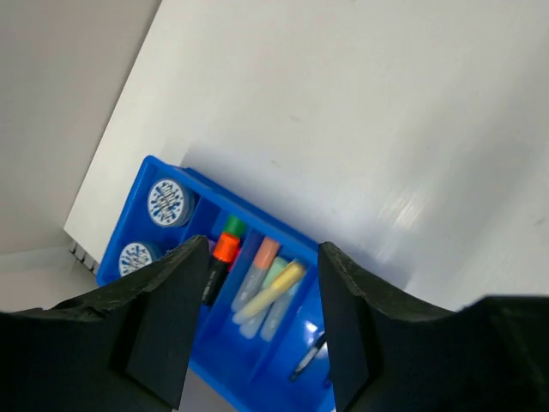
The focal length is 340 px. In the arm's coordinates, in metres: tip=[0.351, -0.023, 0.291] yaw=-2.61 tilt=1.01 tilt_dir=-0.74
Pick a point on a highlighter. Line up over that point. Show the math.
Highlighter: pixel (292, 274)
Spot straight below the gripper: (368, 236)
Error right in the picture ≈ -0.078 m
Error up in the picture ≈ -0.044 m
Picture right, in the arm's axes = (cos(yaw), sin(yaw)) = (cos(-2.61), sin(-2.61)) = (-0.862, -0.507)
Picture up, in the arm's axes = (-sin(yaw), cos(yaw)) = (0.507, -0.862)
Move = error right × picture right + error up × picture up = -0.078 × (-0.862, -0.507) + (-0.044) × (0.507, -0.862) = (0.045, 0.077) m
Goal = tip + move = (0.351, -0.023) + (0.045, 0.077) = (0.396, 0.054) m
Length of the move = √(0.045² + 0.077²) = 0.089 m
Lined up already (within 0.02 m)? 0.089 ≥ 0.02, so no
